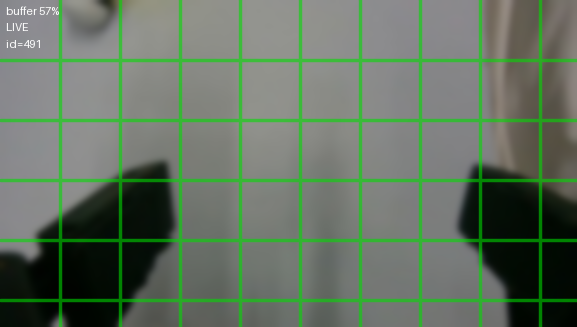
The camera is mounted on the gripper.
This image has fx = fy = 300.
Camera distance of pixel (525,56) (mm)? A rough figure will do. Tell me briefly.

I'd estimate 209 mm.

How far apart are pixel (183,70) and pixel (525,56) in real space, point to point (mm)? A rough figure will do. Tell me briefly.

I'd say 240 mm.

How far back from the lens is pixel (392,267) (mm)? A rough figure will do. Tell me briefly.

181 mm.

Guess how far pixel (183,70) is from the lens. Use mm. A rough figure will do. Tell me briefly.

Depth: 195 mm.

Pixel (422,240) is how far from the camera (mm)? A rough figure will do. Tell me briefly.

It's 184 mm away.

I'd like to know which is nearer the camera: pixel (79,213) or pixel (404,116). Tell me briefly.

The nearer one is pixel (79,213).

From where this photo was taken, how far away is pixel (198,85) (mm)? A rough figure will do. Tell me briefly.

About 194 mm.

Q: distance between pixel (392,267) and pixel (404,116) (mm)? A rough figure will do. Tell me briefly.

97 mm

